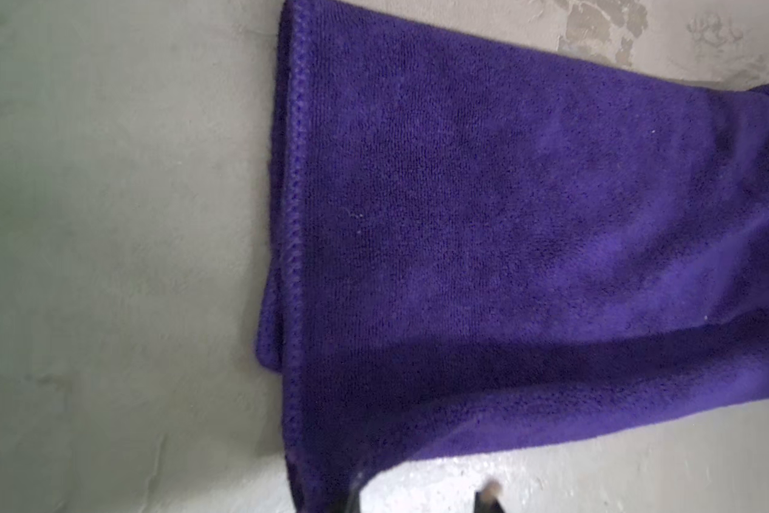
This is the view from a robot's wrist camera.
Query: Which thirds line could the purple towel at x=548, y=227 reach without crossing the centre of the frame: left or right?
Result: right
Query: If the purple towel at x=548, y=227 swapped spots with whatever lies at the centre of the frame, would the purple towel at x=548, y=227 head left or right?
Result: left
